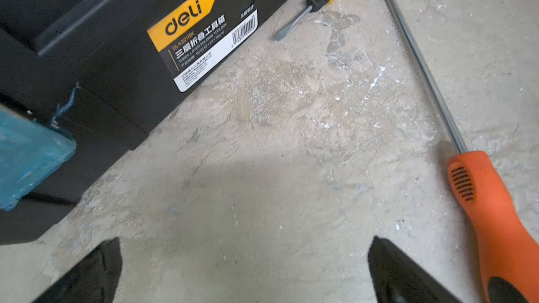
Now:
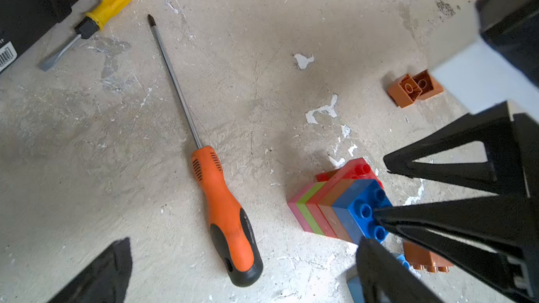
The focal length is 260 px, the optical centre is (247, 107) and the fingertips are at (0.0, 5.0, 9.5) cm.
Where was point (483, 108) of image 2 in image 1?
out of view
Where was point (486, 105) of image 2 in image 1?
out of view
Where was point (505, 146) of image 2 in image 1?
out of view
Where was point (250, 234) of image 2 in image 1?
out of view
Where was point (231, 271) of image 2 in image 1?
out of view
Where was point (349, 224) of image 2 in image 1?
out of view
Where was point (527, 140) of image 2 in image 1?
out of view
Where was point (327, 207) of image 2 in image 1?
out of view
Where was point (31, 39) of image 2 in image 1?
[269, 11]
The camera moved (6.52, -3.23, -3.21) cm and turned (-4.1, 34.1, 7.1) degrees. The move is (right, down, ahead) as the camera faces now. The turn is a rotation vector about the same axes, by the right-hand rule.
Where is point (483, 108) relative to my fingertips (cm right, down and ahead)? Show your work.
In image 1: out of view, so can't triangulate
Depth by eye ≈ 10.0 cm
Right of the camera = (x − centre x) × depth ÷ focal length = (483 − 247) × 10.0 ÷ 260 = 9.1 cm
Down from the camera = (y − centre y) × depth ÷ focal length = (108 − 107) × 10.0 ÷ 260 = 0.0 cm
Offset = (right, down, depth) − fingertips = (9.1, 0.0, 10.0) − (0.0, 5.0, 9.5) = (9.1, -5.0, 0.5) cm
Would closing now pinch that exact spot? no
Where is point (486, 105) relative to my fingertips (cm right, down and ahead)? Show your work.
In image 1: out of view, so can't triangulate
Depth by eye ≈ 9.9 cm
Right of the camera = (x − centre x) × depth ÷ focal length = (486 − 247) × 9.9 ÷ 260 = 9.1 cm
Down from the camera = (y − centre y) × depth ÷ focal length = (105 − 107) × 9.9 ÷ 260 = -0.1 cm
Offset = (right, down, depth) − fingertips = (9.1, -0.1, 9.9) − (0.0, 5.0, 9.5) = (9.1, -5.1, 0.4) cm
Would closing now pinch that exact spot? no
